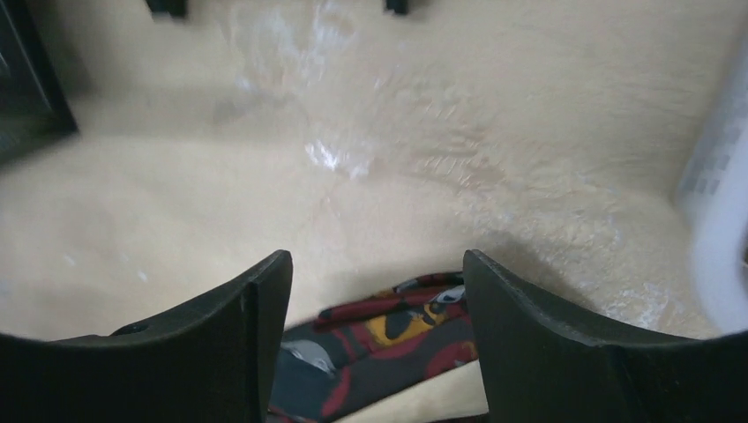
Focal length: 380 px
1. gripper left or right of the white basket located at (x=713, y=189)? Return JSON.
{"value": "left"}
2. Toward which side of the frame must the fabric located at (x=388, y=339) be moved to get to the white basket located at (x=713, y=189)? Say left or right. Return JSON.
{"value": "right"}
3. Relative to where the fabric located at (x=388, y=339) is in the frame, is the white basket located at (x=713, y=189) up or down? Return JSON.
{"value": "up"}
